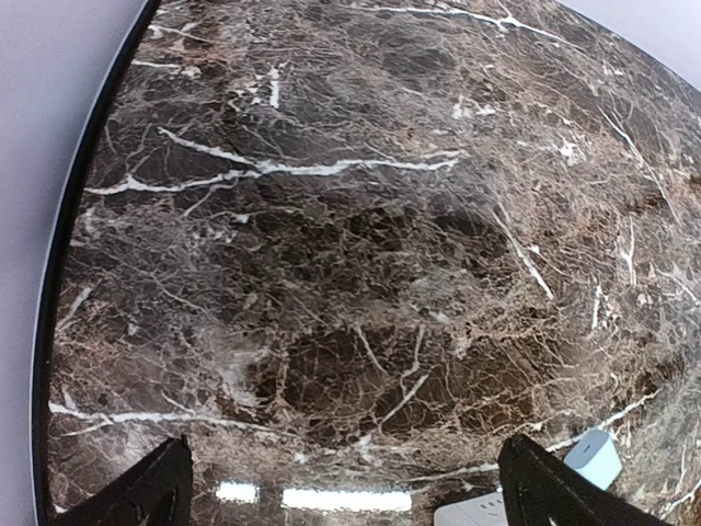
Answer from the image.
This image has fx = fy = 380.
1. Which one's nearer, the spot at pixel x=165, y=54 or the spot at pixel x=48, y=273?
the spot at pixel x=48, y=273
2. I'd like the distance from the camera to the blue plug at x=592, y=457. No need to be exact.
22 centimeters
3. Say whether the spot at pixel x=417, y=26 sits closer to the lens than the spot at pixel x=400, y=322 does.
no
4. Tell me how far into the scene the spot at pixel x=291, y=71 sits, measured from the camera. No need to be exact.
27 centimeters
5. closer to camera: the spot at pixel x=636, y=357 or the spot at pixel x=333, y=374?
the spot at pixel x=333, y=374
